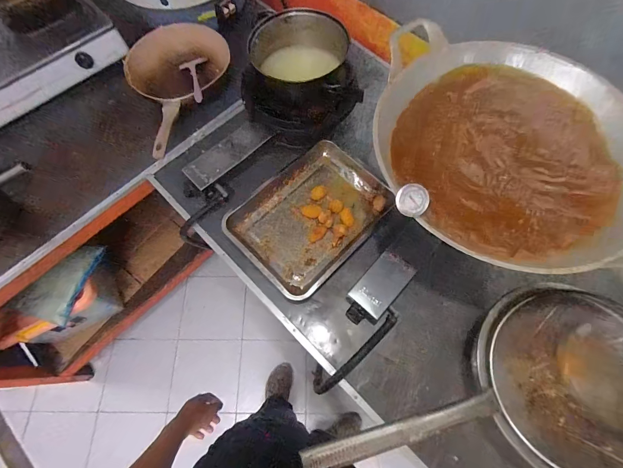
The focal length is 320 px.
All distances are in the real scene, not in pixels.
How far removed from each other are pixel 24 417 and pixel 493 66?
6.620 feet

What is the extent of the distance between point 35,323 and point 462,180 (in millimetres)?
1321

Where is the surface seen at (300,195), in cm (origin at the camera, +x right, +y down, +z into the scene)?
(-2.9, -10.3, 84.7)

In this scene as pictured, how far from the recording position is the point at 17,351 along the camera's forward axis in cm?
106.5

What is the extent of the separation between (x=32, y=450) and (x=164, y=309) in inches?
28.59

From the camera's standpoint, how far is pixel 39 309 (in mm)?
1024

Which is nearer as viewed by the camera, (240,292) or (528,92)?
(528,92)

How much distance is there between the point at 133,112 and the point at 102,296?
0.70 meters

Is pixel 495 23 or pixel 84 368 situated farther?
pixel 84 368

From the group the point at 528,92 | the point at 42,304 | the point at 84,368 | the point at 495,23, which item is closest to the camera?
the point at 528,92

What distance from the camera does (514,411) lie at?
596 mm

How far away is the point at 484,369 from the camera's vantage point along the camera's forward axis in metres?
0.58

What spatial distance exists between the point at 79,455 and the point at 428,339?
155.5 centimetres

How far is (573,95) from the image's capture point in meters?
0.66

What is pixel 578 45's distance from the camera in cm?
79.4

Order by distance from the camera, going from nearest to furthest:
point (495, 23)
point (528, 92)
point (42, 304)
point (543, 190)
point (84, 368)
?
point (543, 190), point (528, 92), point (495, 23), point (42, 304), point (84, 368)

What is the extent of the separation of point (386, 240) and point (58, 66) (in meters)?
1.09

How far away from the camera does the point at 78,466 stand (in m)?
1.33

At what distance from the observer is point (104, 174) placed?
114.3cm

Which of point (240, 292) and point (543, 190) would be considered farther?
point (240, 292)

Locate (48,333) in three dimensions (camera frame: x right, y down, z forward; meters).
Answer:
(-0.920, 0.346, 1.112)

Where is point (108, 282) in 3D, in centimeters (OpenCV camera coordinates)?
(-77.0, 18.3, 121.0)

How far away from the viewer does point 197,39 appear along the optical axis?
3.309 ft
